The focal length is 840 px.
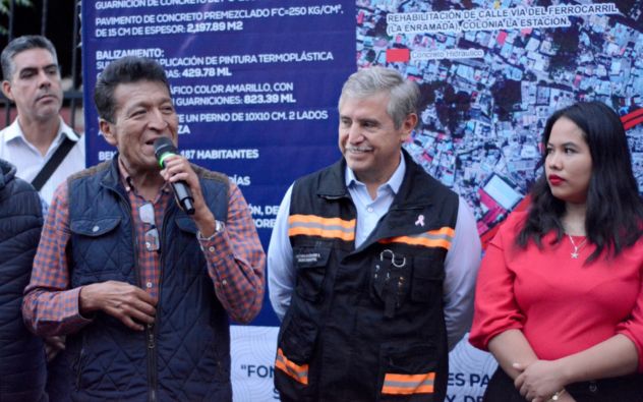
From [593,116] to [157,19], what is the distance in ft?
7.70

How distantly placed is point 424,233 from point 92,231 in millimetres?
1148

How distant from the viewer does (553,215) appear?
120 inches

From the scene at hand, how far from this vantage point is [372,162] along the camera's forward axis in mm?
3031

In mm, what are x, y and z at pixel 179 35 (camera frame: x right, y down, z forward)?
(-728, -850, 4309)

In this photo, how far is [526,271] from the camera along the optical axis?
2.94 meters

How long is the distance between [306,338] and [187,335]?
1.40ft

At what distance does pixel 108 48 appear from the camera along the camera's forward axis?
4418mm

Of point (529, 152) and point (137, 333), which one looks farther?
point (529, 152)

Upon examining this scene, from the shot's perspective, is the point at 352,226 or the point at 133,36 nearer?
the point at 352,226

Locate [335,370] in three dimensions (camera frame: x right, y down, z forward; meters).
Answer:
(0.05, 0.59, 2.92)

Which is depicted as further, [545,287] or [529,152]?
[529,152]

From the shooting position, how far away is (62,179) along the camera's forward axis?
450 cm

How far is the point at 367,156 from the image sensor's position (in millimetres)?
3020

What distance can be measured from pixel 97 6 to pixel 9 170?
5.00 feet

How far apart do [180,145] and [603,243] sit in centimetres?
228

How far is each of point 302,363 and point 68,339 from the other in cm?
82

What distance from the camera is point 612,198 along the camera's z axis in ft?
9.64

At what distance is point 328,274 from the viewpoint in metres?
2.98

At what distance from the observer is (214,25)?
4242 mm

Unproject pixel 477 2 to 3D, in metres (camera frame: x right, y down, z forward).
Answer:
(0.71, -0.91, 3.84)
